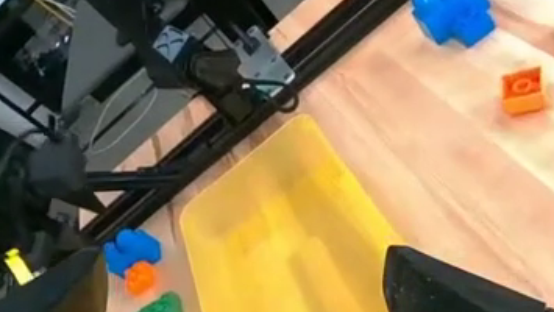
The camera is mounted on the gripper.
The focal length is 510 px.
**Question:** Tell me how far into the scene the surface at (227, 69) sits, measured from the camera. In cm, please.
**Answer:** Approximately 64.8 centimetres.

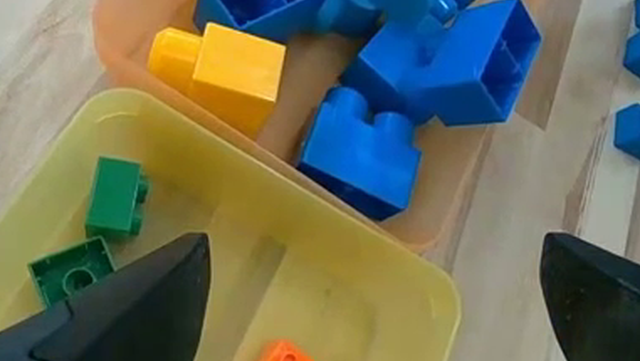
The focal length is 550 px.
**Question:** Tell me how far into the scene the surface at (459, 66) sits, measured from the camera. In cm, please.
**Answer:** Approximately 27.6 centimetres.

